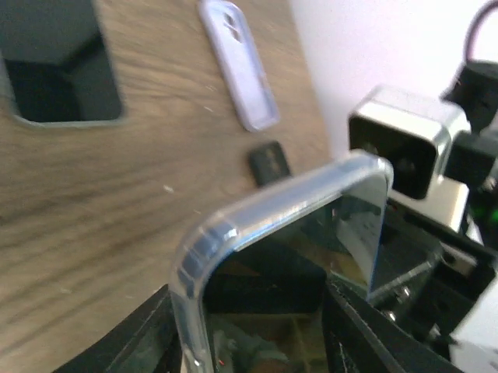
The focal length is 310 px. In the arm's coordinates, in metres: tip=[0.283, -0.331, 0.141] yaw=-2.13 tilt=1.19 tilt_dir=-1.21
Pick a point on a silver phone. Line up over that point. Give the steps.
Silver phone: at (303, 242)
Where the gripper would land: (53, 306)
Gap right in the picture ≈ -0.001 m
Gap up in the picture ≈ 0.016 m
Picture right, in the arm's axes = (cos(yaw), sin(yaw)) = (cos(-2.13), sin(-2.13)) = (-0.531, -0.848)
Picture up, in the arm's axes = (-sin(yaw), cos(yaw)) = (0.848, -0.531)
Move = gap right · picture right + gap up · picture up = -0.001 · (-0.531, -0.848) + 0.016 · (0.848, -0.531) = (0.014, -0.008) m
New position = tip + move = (0.283, -0.331) + (0.014, -0.008) = (0.297, -0.339) m
Length of the move = √(0.014² + (-0.008)²) = 0.016 m
Lined up before moving (within 0.02 m)? 0.016 < 0.02, so yes
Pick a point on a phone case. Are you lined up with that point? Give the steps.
Phone case: at (229, 33)
Where the gripper would land: (53, 306)
Gap right in the picture ≈ 0.121 m
Gap up in the picture ≈ 0.309 m
Picture right, in the arm's axes = (cos(yaw), sin(yaw)) = (cos(-2.13), sin(-2.13)) = (-0.531, -0.848)
Picture up, in the arm's axes = (-sin(yaw), cos(yaw)) = (0.848, -0.531)
Move = gap right · picture right + gap up · picture up = 0.121 · (-0.531, -0.848) + 0.309 · (0.848, -0.531) = (0.198, -0.267) m
New position = tip + move = (0.283, -0.331) + (0.198, -0.267) = (0.481, -0.598) m
Length of the move = √(0.198² + (-0.267)²) = 0.332 m
Lined up (within 0.02 m)? 0.332 ≥ 0.02, so no
